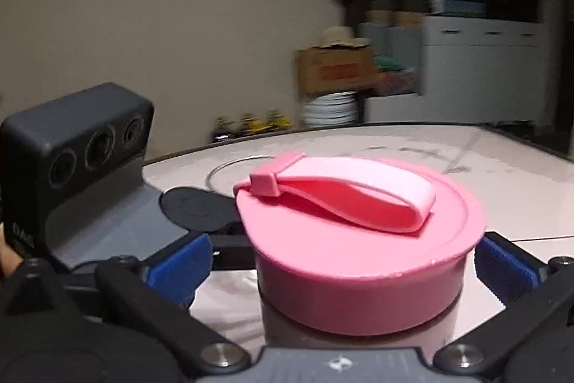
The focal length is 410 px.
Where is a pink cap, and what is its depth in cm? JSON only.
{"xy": [359, 264], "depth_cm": 11.5}
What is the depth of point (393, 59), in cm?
248.8
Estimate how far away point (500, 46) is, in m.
2.54
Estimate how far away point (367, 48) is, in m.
2.23
